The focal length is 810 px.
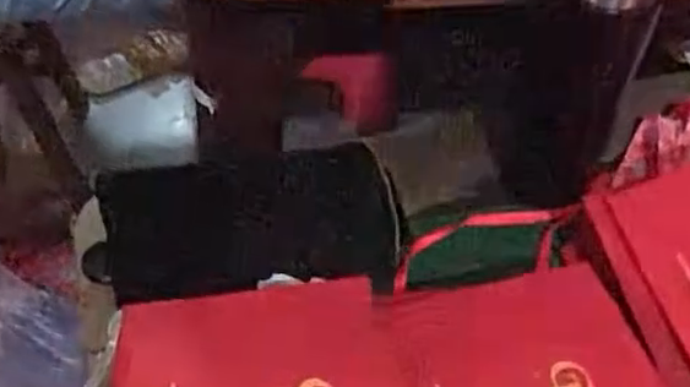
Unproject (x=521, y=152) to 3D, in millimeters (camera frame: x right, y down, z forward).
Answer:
(144, -35, 686)

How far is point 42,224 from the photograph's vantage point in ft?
3.16

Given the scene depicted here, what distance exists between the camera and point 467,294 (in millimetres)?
495

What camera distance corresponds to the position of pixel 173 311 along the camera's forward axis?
1.442 ft

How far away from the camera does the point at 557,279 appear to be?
1.635ft

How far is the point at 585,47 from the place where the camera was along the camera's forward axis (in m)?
0.60

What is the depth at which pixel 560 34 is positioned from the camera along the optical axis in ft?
1.95

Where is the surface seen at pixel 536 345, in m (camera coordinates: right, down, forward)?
(0.108, 0.087, 0.483)

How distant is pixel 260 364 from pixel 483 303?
142mm

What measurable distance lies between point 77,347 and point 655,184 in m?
0.59

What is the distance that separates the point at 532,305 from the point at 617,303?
0.161 feet

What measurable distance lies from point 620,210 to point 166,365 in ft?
0.93

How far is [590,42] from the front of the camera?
1.946ft

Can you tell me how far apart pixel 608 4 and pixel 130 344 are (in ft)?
1.06

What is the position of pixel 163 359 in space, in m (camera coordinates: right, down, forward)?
(-0.098, 0.089, 0.431)

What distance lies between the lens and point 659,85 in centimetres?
70.6

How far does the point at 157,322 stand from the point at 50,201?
0.59 meters

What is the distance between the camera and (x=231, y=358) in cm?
43.1
